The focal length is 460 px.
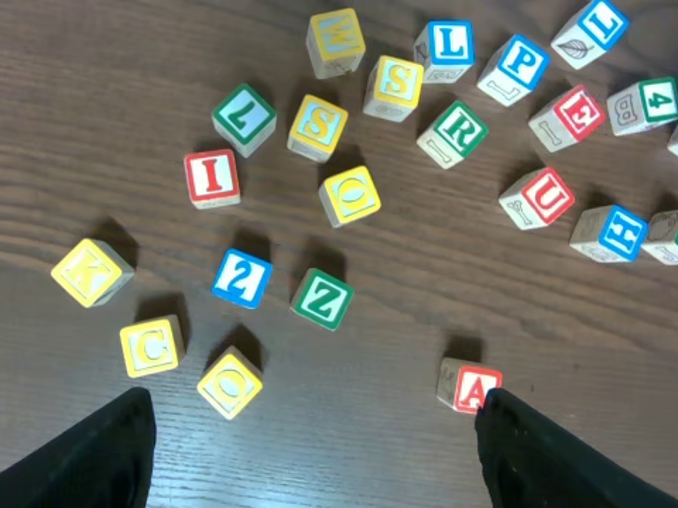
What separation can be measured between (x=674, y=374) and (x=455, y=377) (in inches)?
7.43

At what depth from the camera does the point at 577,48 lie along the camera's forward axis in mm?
339

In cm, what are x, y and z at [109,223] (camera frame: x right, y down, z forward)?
(-15.1, -2.0, 29.2)

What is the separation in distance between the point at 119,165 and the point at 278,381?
17.9 cm

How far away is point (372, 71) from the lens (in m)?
0.314

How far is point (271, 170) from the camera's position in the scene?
31.2 centimetres

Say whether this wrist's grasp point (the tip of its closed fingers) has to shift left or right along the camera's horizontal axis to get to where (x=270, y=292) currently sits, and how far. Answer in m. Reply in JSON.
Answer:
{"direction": "left", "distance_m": 0.040}

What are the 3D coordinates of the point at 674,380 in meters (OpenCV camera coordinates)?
(0.253, 0.096, 0.359)

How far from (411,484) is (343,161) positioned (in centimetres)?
23.0

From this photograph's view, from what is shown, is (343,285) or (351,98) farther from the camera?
(351,98)

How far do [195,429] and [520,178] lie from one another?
11.17 inches

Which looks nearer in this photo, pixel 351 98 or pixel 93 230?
pixel 93 230

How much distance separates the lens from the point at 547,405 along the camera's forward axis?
13.40 inches

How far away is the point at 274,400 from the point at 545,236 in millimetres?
228

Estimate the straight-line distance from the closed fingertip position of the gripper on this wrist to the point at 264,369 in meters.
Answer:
0.220

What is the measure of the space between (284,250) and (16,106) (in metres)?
0.199

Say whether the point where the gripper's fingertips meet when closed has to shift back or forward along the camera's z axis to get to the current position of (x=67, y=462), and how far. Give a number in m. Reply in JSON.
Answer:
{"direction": "back", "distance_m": 0.033}

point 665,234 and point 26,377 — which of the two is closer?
point 26,377

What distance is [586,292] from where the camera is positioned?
0.349 metres

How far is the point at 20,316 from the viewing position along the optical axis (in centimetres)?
27.9

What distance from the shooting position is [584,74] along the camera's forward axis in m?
0.358

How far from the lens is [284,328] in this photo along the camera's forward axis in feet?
1.014

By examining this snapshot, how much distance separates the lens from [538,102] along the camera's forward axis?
1.147ft

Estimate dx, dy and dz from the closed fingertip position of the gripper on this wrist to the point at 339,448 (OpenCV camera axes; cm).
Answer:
(0.6, 9.8, 21.7)

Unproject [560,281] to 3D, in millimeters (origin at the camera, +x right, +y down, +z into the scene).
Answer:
(162, 20, 346)
